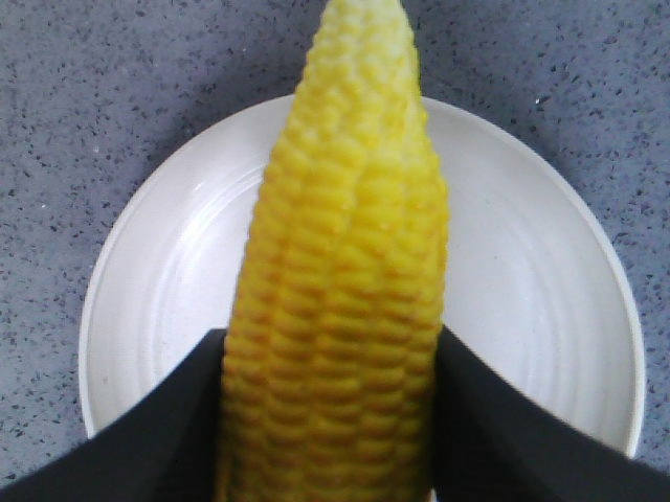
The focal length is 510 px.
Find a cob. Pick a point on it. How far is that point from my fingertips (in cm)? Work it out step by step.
Where the fingertips would meet: pixel (324, 354), depth ~ 12.0 cm
Cob: pixel (327, 382), depth ~ 8.8 cm
Forward = object depth - fingertip depth = 8.8 - 12.0 = -3.2 cm
Right of the fingertips ~ 0.0 cm
Down from the fingertips ~ -0.3 cm
Distance = sqrt(forward**2 + right**2 + down**2) = sqrt((-3.2)**2 + 0.0**2 + (-0.3)**2) = 3.2 cm
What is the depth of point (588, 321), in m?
0.180
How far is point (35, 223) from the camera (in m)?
0.220
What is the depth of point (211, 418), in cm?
9.3
